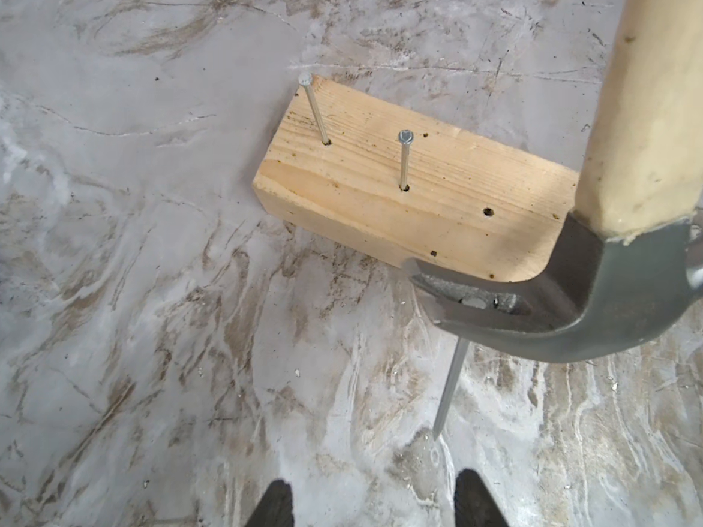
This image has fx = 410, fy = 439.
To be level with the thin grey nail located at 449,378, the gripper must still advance 124 millimeters.
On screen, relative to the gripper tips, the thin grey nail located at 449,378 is higher.
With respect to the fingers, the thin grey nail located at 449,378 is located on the right.
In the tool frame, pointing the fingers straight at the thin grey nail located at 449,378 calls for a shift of 53 millimeters to the right and 73 millimeters down.
